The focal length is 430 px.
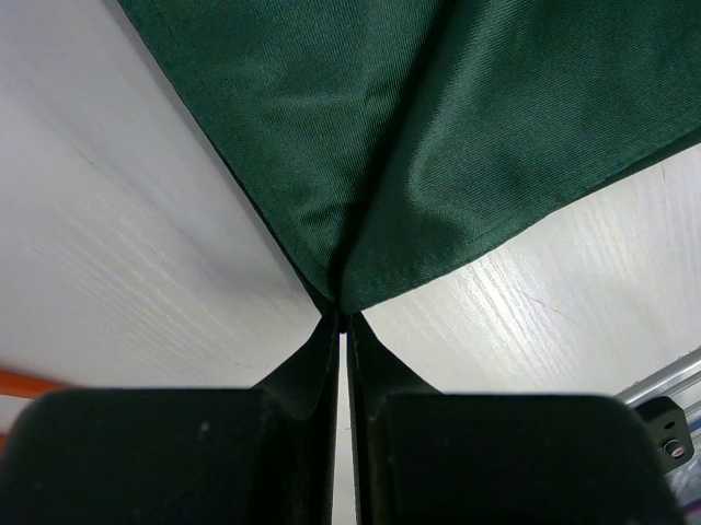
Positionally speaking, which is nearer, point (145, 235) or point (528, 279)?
point (145, 235)

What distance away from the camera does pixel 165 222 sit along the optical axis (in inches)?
5.14

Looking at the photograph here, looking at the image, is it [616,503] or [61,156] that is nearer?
[616,503]

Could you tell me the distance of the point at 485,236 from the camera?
0.15 metres

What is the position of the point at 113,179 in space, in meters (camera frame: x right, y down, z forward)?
(-0.068, -0.024, 0.121)

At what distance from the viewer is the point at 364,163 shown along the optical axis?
13.3 centimetres

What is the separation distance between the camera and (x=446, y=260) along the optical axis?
150 millimetres

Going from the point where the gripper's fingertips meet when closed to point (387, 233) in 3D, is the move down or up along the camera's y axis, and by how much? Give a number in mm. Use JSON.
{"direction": "up", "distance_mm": 29}

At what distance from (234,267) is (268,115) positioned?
5.1 cm

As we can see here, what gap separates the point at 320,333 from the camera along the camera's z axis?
11.7 cm

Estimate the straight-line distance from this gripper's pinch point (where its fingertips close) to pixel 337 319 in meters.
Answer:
0.02

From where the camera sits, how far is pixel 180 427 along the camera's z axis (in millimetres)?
32

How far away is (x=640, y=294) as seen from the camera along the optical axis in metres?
0.19

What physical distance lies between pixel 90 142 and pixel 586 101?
148 millimetres

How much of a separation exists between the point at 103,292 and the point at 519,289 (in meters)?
0.15

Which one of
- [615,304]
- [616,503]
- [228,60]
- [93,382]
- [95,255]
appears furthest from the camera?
[615,304]

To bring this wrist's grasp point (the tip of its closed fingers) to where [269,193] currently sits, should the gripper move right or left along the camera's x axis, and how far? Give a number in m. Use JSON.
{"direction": "left", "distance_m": 0.021}

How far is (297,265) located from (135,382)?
77 mm

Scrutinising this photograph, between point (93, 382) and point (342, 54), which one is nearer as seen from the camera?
point (342, 54)

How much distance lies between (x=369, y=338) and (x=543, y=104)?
0.299 ft

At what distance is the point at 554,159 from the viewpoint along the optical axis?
0.464 ft

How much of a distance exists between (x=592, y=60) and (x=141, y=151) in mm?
135

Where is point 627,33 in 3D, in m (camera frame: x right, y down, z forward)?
(0.083, -0.070, 0.128)

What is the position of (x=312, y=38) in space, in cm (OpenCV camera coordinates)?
(-1.0, -5.8, 11.0)

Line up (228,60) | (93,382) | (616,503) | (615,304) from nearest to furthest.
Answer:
(616,503)
(228,60)
(93,382)
(615,304)

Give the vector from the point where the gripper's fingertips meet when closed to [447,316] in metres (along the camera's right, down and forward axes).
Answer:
(0.042, 0.003, 0.025)

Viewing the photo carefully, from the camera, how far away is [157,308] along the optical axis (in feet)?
0.47
